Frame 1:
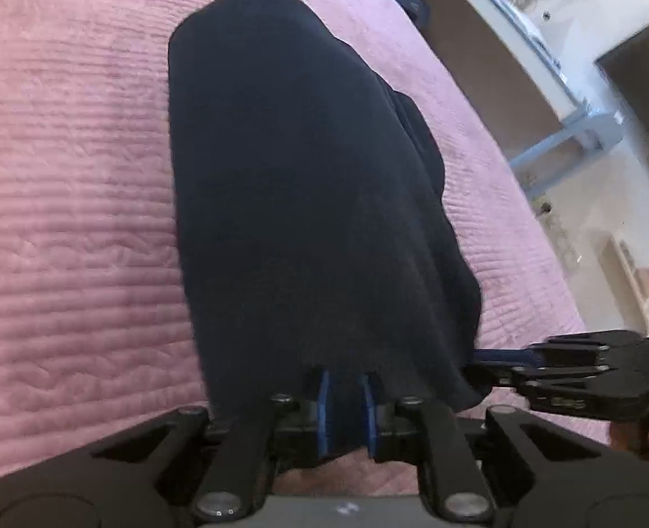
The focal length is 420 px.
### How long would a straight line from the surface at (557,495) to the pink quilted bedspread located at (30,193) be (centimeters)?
25.1 centimetres

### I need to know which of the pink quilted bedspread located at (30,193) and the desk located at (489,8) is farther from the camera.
The desk

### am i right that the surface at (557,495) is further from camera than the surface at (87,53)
No

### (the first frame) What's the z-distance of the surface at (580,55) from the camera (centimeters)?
148.5 centimetres

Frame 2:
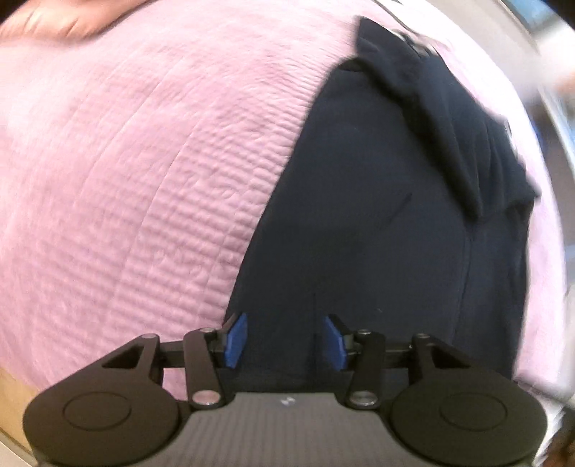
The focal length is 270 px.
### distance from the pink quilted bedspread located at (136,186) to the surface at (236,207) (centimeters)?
9.7 centimetres

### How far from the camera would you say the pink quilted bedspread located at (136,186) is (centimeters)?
20.8 centimetres

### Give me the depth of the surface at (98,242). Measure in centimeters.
18.5 centimetres

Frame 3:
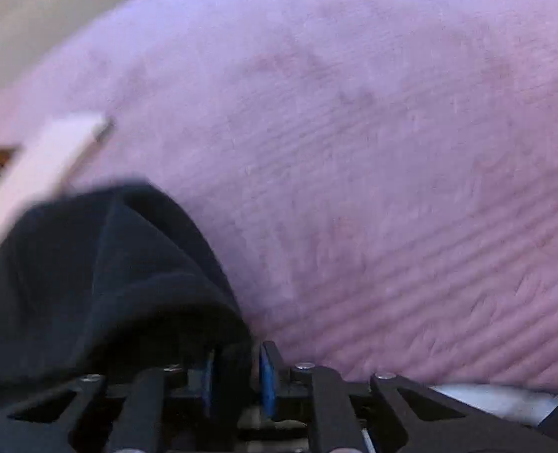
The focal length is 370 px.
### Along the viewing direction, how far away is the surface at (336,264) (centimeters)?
20.4 centimetres

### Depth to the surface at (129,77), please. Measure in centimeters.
44.5 centimetres

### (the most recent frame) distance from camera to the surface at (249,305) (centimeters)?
20.5 centimetres

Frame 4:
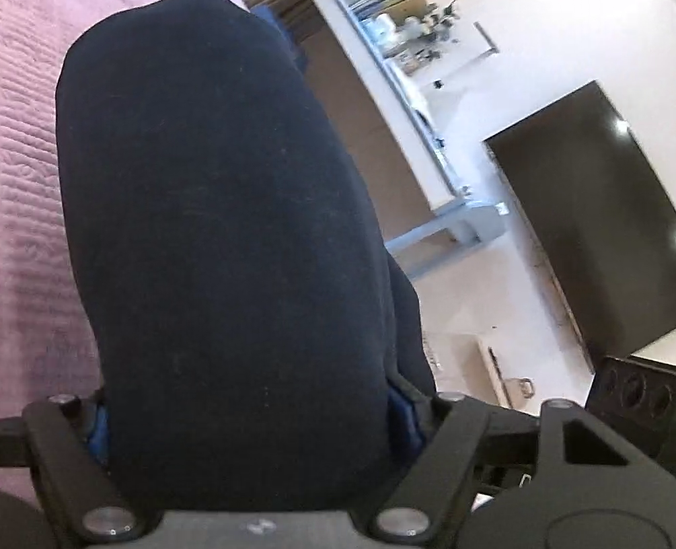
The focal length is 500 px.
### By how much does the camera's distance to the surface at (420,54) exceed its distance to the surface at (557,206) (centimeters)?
38.0 centimetres

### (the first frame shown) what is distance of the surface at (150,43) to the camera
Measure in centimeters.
31.1 centimetres

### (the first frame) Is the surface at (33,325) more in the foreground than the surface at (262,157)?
Yes

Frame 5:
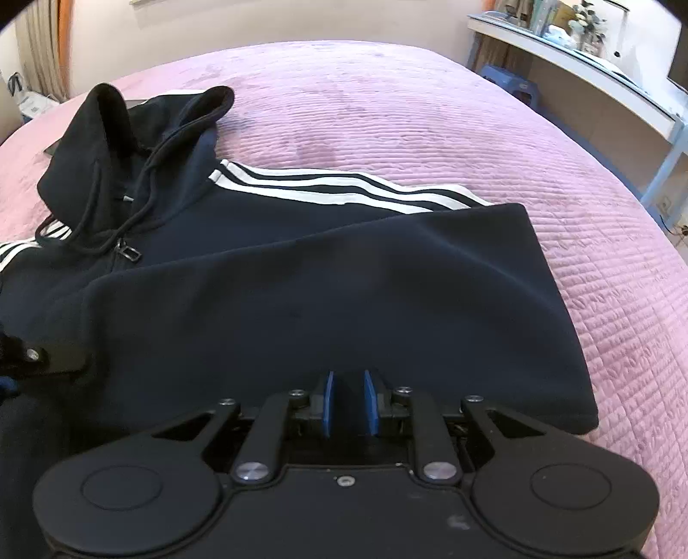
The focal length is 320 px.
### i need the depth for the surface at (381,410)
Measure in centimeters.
9.3 centimetres

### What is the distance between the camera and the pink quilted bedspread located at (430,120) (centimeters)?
41.3 centimetres

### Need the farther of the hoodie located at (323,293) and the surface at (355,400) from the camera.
The hoodie located at (323,293)

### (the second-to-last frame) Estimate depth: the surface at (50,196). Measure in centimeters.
30.7 centimetres

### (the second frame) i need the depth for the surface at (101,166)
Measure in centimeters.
19.8 centimetres

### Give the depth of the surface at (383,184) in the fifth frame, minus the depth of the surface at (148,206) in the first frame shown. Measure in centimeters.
5.0 centimetres

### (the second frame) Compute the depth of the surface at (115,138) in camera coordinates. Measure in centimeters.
20.7 centimetres

